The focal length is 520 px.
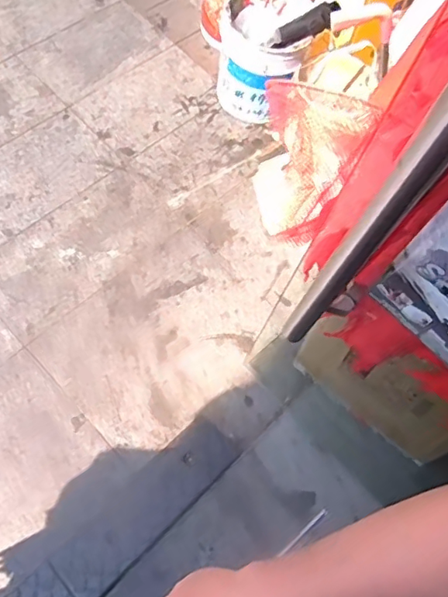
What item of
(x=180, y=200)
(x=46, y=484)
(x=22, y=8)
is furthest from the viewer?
(x=22, y=8)

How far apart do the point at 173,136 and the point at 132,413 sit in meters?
0.93

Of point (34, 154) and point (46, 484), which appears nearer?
point (46, 484)

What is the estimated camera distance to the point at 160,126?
1.76m

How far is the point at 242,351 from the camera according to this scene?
1.45 meters

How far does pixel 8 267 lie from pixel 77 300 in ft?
0.73

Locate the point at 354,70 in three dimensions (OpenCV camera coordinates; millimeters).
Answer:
(408, -713, 1594)

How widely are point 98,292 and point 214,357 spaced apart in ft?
1.25

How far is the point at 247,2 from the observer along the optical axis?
1.66m

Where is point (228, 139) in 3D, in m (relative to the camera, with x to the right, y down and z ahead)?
(0.015, -0.540, 1.757)

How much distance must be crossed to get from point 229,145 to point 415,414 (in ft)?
3.46

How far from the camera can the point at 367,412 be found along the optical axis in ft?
4.44

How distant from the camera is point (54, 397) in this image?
1392mm

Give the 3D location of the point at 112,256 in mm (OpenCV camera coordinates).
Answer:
(-333, -126, 1555)

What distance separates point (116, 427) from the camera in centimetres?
137.5

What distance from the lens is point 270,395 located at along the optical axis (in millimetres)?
1419

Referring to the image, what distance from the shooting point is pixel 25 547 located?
1.25 metres

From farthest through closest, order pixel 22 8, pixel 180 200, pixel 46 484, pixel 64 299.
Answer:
pixel 22 8 > pixel 180 200 > pixel 64 299 > pixel 46 484

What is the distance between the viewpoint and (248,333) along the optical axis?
1515 millimetres

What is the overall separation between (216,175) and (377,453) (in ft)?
3.18

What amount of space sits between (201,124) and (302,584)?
159.7 cm

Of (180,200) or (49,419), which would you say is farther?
(180,200)
